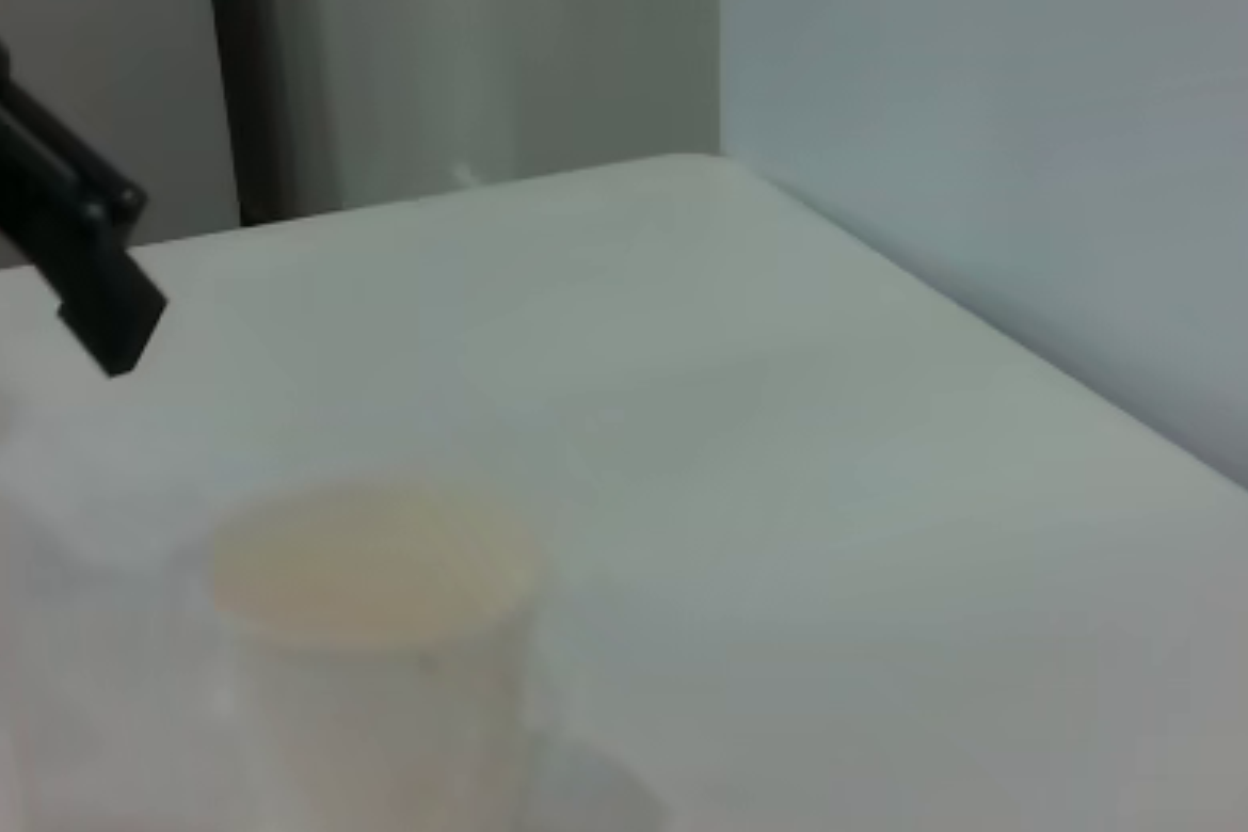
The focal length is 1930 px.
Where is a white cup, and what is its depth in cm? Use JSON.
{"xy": [379, 603], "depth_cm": 44.3}
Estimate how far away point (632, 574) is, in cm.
56.3
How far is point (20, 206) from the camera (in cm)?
37.0
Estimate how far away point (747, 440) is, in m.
0.636
